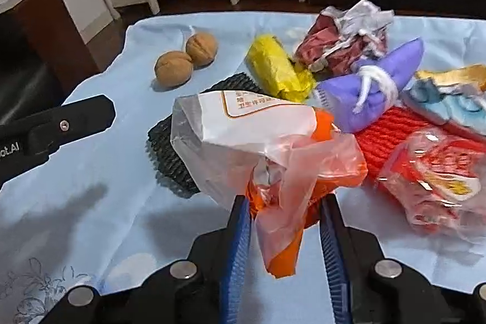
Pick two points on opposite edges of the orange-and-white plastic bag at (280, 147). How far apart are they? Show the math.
True size ≈ 5.5 cm
Edges: (216, 202), (324, 111)
Size in pixels = √((324 − 216)² + (202 − 111)²) = 141 px
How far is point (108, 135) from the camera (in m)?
0.300
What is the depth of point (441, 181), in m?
0.168
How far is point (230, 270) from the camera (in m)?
0.083
